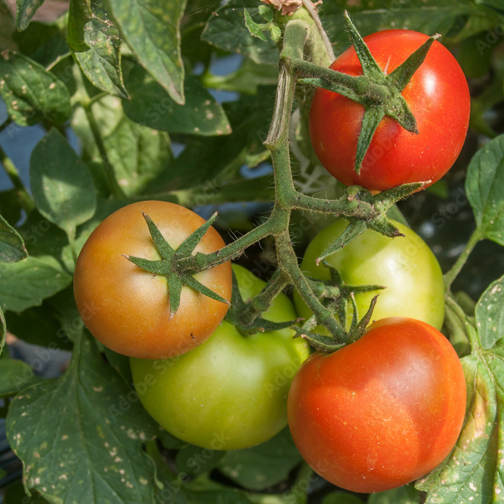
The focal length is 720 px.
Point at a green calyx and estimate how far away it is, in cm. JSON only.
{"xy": [370, 88], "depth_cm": 24.0}
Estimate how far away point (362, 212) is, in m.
0.25
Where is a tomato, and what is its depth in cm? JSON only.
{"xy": [226, 381], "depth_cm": 29.2}
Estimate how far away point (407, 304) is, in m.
0.30
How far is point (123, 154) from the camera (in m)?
0.43
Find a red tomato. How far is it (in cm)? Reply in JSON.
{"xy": [379, 407], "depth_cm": 25.6}
